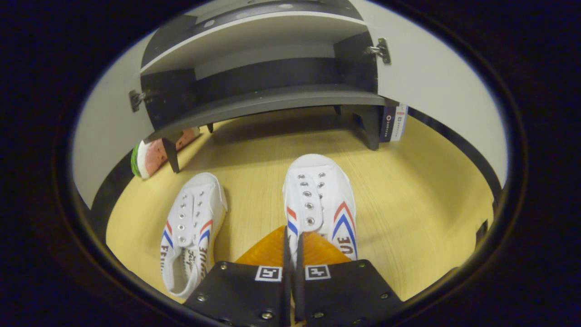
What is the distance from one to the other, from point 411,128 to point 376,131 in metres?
0.280

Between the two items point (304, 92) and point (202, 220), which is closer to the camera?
point (202, 220)

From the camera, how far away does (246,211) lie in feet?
0.665

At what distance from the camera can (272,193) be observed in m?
0.228

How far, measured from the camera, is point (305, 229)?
12.4cm

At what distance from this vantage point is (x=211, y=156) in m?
0.343

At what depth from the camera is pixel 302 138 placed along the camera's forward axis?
0.358 m

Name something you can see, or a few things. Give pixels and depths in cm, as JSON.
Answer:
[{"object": "floor", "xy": [408, 190], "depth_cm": 18.8}]

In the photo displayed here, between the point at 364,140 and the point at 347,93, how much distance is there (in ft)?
0.515

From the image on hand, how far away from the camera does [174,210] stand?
0.149 meters

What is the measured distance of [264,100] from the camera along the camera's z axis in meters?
0.216

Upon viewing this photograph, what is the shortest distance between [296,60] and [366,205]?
500 mm

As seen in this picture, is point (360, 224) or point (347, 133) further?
point (347, 133)

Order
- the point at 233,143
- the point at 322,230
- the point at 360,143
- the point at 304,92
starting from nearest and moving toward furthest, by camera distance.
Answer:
the point at 322,230 < the point at 304,92 < the point at 360,143 < the point at 233,143

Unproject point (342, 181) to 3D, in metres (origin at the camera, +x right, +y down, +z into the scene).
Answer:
(0.061, 0.020, 0.167)

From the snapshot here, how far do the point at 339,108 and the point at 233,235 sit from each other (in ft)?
1.764

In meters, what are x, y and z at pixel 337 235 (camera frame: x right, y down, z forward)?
(0.042, 0.072, 0.116)

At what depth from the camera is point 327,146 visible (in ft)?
1.046
